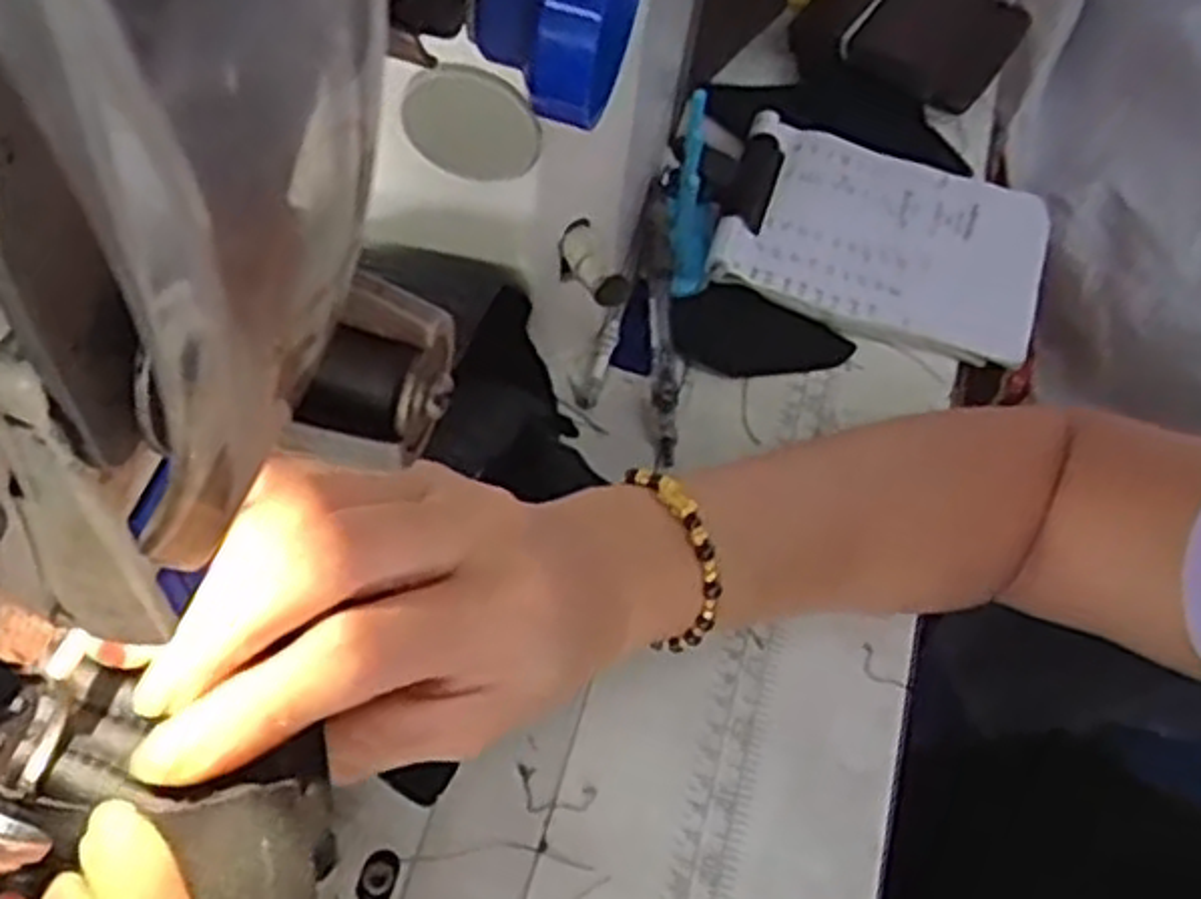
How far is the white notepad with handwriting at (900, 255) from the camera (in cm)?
52.9
